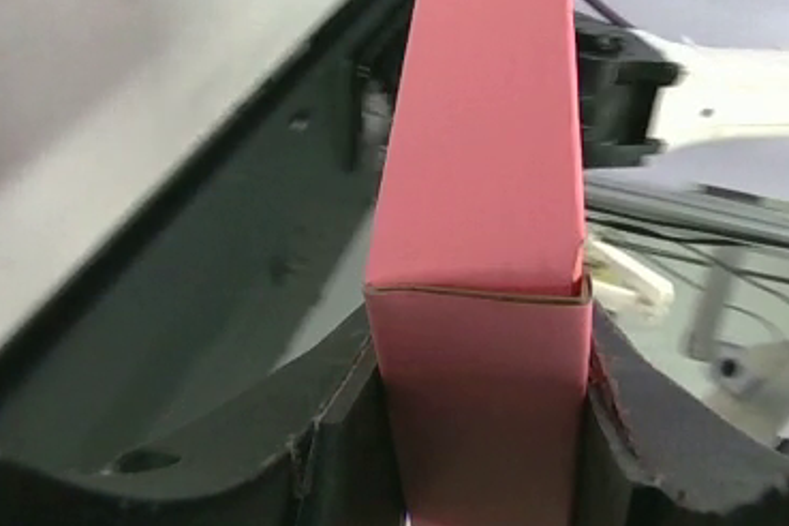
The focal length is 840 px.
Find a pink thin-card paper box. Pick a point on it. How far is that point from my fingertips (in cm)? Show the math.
Where the fingertips would meet: pixel (491, 303), depth ~ 14.9 cm
Pink thin-card paper box: pixel (477, 291), depth ~ 9.4 cm
Forward = object depth - fingertip depth = 9.4 - 14.9 = -5.5 cm
Right of the fingertips ~ 0.0 cm
Down from the fingertips ~ -0.8 cm
Total distance = sqrt(forward**2 + right**2 + down**2) = sqrt((-5.5)**2 + 0.0**2 + (-0.8)**2) = 5.6 cm
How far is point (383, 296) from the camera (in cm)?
9.5
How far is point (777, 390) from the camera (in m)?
0.827
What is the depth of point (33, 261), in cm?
20.3
